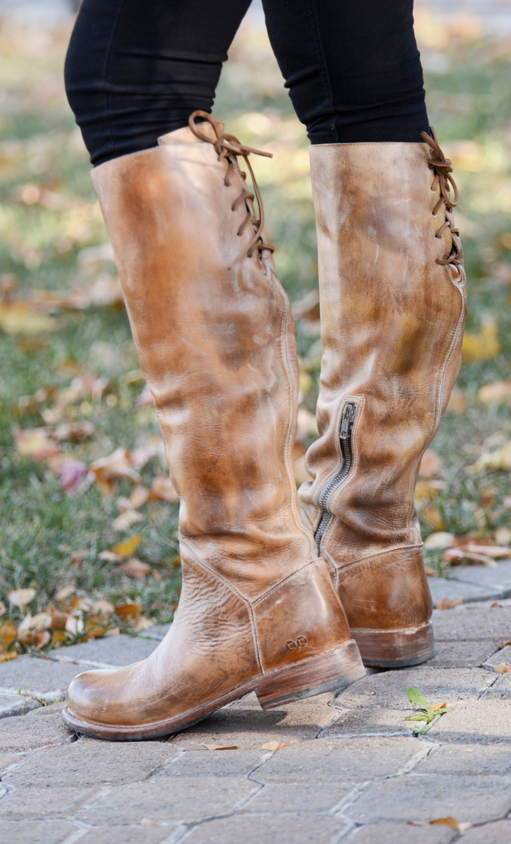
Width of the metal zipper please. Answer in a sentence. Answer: The physical width of the metal zipper comes out to 11 mm.
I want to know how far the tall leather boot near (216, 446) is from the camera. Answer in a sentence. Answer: The z-distance from the camera to the tall leather boot near (216, 446) is 1155 mm.
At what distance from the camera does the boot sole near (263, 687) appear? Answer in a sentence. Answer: The camera is separated from the boot sole near (263, 687) by 1159 mm.
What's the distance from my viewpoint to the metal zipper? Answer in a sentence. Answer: The camera's distance to the metal zipper comes out to 1283 mm.
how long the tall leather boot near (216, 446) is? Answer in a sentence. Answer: In the real world, the longest dimension of the tall leather boot near (216, 446) is about 474 mm.
